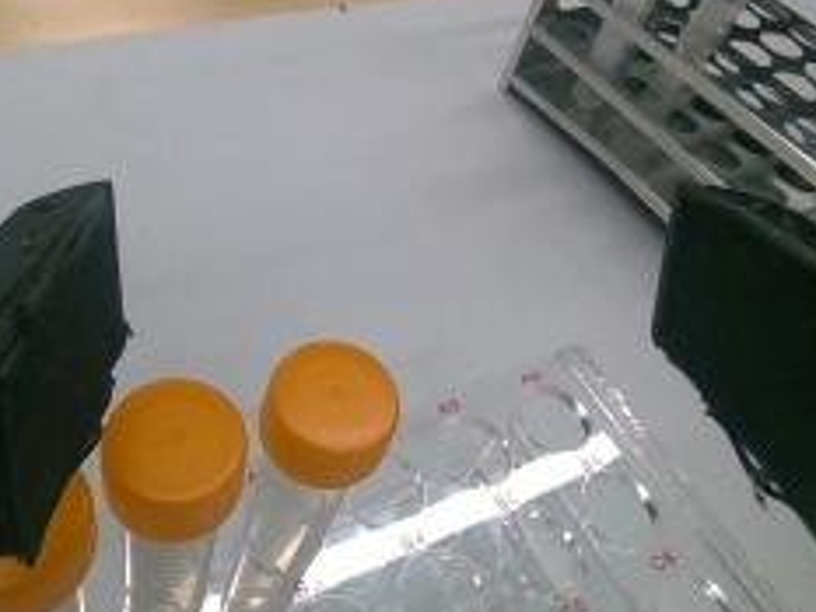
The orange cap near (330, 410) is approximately 2.0 cm in width.
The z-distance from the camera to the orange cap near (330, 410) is 11.4 cm.
